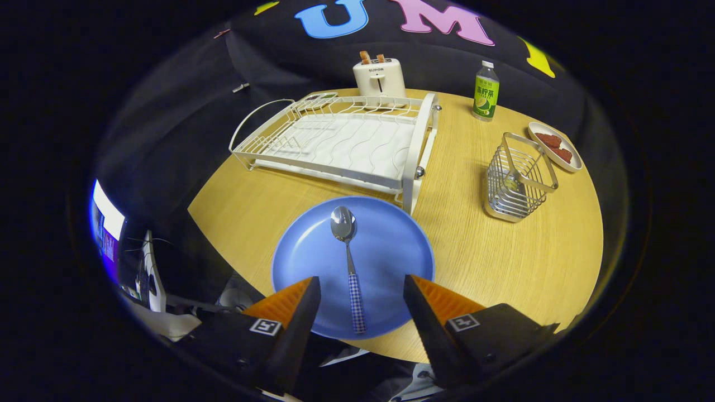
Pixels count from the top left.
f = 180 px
<question>depth of the blue plate located at column 307, row 252
a. 587 mm
b. 968 mm
c. 215 mm
d. 355 mm</question>
<answer>c. 215 mm</answer>
<question>depth of the pale wood-grain table located at column 503, row 252
a. 172 mm
b. 107 mm</question>
<answer>a. 172 mm</answer>
<question>depth of the spoon located at column 349, row 262
a. 403 mm
b. 804 mm
c. 1602 mm
d. 202 mm</question>
<answer>d. 202 mm</answer>
<question>depth of the spot at pixel column 211, row 199
a. 367 mm
b. 191 mm
c. 99 mm</question>
<answer>a. 367 mm</answer>
<question>depth of the spot at pixel column 314, row 215
a. 586 mm
b. 228 mm
c. 366 mm</question>
<answer>b. 228 mm</answer>
